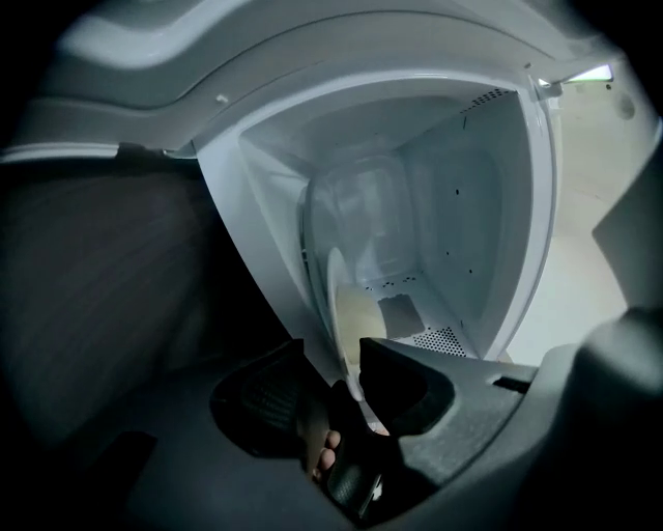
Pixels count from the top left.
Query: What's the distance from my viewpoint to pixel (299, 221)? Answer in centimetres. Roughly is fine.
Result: It's about 14 centimetres away.
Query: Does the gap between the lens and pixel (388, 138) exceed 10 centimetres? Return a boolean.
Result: true
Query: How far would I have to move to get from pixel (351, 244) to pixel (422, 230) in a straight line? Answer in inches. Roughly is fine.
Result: Roughly 6 inches.
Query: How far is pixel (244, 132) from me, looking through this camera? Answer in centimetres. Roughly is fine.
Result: Somewhere near 6 centimetres.
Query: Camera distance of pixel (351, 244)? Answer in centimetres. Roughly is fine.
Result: Looks like 36 centimetres.
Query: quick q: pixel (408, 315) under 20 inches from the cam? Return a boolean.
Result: true
